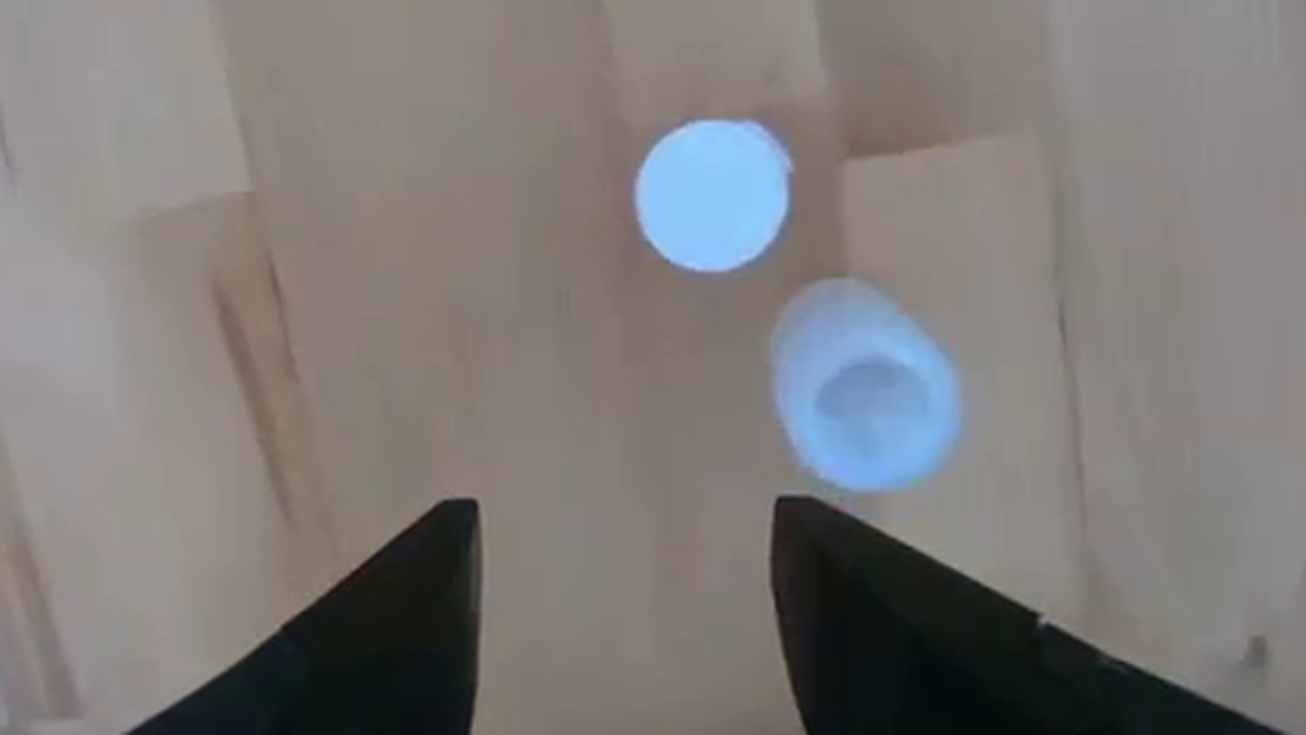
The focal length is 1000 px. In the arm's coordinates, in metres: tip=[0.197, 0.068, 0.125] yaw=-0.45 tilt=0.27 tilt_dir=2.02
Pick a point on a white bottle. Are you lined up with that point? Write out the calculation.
White bottle: pixel (866, 378)
Spot straight below the gripper: (714, 342)
Offset right in the image ~ 0.029 m
Offset up in the image ~ 0.004 m
Image right, in the arm's axes = (cos(yaw), sin(yaw)) = (cos(-0.45), sin(-0.45)) = (0.900, -0.435)
Image up, in the arm's axes = (-sin(yaw), cos(yaw)) = (0.435, 0.900)
Move = offset right * image right + offset up * image up = 0.029 * (0.900, -0.435) + 0.004 * (0.435, 0.900) = (0.028, -0.009) m
Goal = tip + move = (0.197, 0.068) + (0.028, -0.009) = (0.225, 0.059) m
Length of the move = sqrt(0.028**2 + (-0.009)**2) = 0.029 m
Lined up (within 0.02 m)? 0.029 >= 0.02, so no
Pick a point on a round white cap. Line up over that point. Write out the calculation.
Round white cap: pixel (714, 174)
Spot straight below the gripper: (714, 342)
Offset right in the image ~ 0.002 m
Offset up in the image ~ 0.039 m
Image right, in the arm's axes = (cos(yaw), sin(yaw)) = (cos(-0.45), sin(-0.45)) = (0.900, -0.435)
Image up, in the arm's axes = (-sin(yaw), cos(yaw)) = (0.435, 0.900)
Move = offset right * image right + offset up * image up = 0.002 * (0.900, -0.435) + 0.039 * (0.435, 0.900) = (0.019, 0.034) m
Goal = tip + move = (0.197, 0.068) + (0.019, 0.034) = (0.216, 0.102) m
Length of the move = sqrt(0.019**2 + 0.034**2) = 0.039 m
Already lined up (within 0.02 m)? 0.039 >= 0.02, so no
